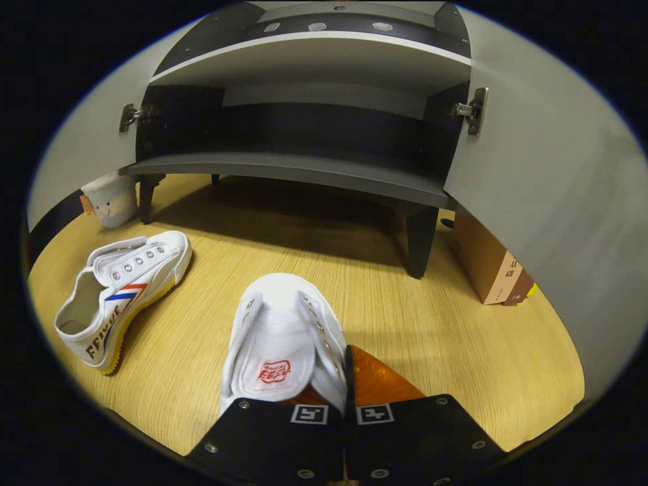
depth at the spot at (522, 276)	0.205 metres
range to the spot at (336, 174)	0.204 metres
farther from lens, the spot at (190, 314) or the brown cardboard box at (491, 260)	the brown cardboard box at (491, 260)
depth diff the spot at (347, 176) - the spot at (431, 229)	-0.039 metres
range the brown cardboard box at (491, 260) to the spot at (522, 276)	0.061 metres
